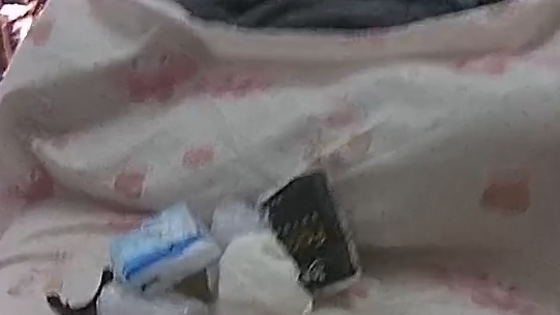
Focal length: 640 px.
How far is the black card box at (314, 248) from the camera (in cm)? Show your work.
Real size ≈ 7.4 cm
Edge pixels: (287, 181), (332, 291)
Size in the image = √((332 − 287)² + (291 − 181)²) = 119 px
Distance from the camera = focal length × real size ÷ size in the image = 640 × 7.4 ÷ 119 = 39.8 cm
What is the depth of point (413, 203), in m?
0.39
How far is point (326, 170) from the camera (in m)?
0.41
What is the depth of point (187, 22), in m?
0.47
